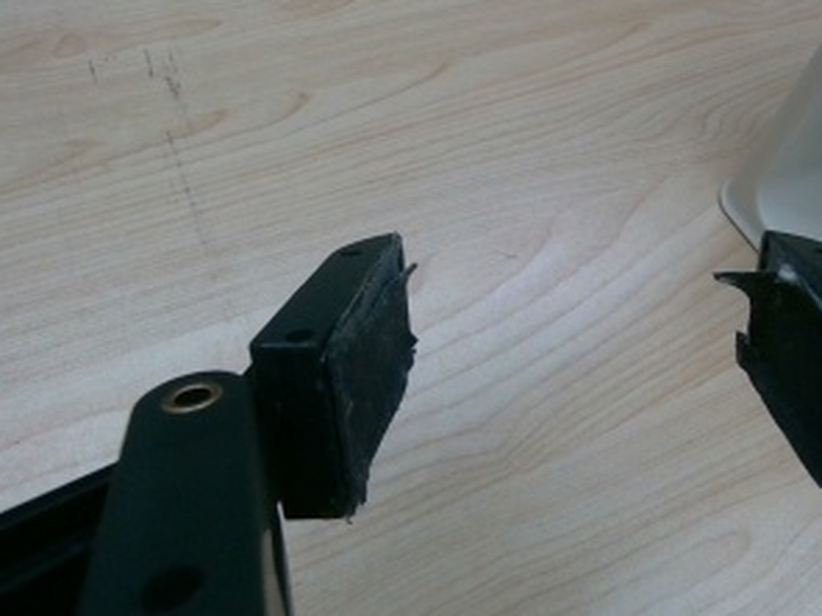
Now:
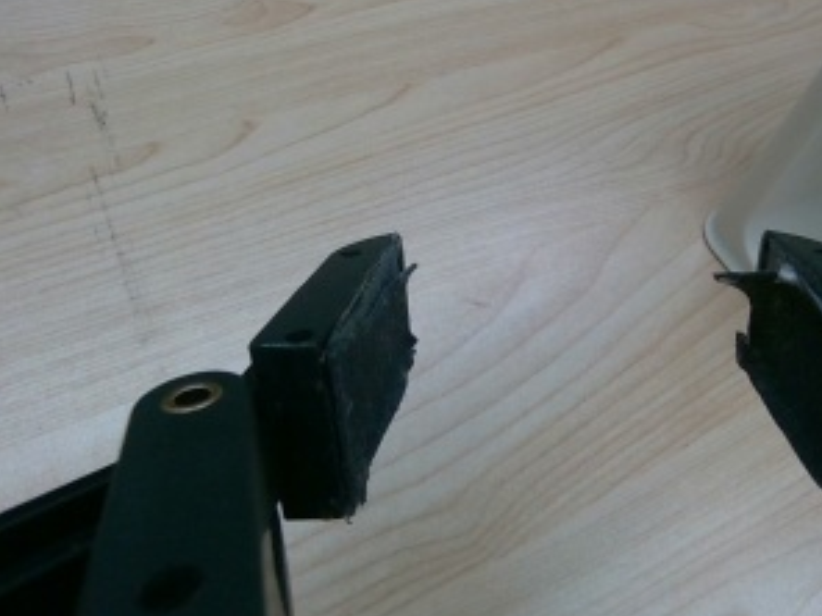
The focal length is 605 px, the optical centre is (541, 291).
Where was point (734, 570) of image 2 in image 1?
[740, 494]
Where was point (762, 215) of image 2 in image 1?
[773, 178]
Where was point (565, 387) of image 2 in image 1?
[587, 329]
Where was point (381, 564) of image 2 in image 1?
[420, 472]
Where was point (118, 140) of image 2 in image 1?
[189, 107]
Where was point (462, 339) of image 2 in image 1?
[493, 285]
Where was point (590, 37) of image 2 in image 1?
[615, 22]
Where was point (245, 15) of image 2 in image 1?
[300, 1]
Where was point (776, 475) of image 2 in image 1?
hidden
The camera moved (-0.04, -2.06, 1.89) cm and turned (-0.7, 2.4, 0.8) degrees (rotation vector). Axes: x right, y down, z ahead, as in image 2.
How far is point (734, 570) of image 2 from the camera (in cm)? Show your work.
In image 1: (740, 494)
Lens distortion: small
Without the rotation = (740, 494) rotated by (0.7, -2.4, -0.8) degrees = (714, 481)
Shift in y = 481 - 570 = -89 px
Pixels from centre = 481 - 291 = 190 px
Depth = (focal length × move down - pixels from centre × move ahead) / shift = (605 × (-2.06) - 190 × 1.89) / (-89) = (-1246.3 - 359.1) / (-89) = -1605.4 / (-89) = 18.0 cm
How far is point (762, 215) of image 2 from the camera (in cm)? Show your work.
In image 1: (773, 178)
Lens distortion: small
Without the rotation = (773, 178) rotated by (0.7, -2.4, -0.8) degrees = (743, 169)
Shift in y = 169 - 215 = -46 px
Pixels from centre = 169 - 291 = -122 px
Depth = (focal length × move down - pixels from centre × move ahead) / shift = (605 × (-2.06) - (-122) × 1.89) / (-46) = (-1246.3 - (-230.58)) / (-46) = -1015.72 / (-46) = 22.1 cm
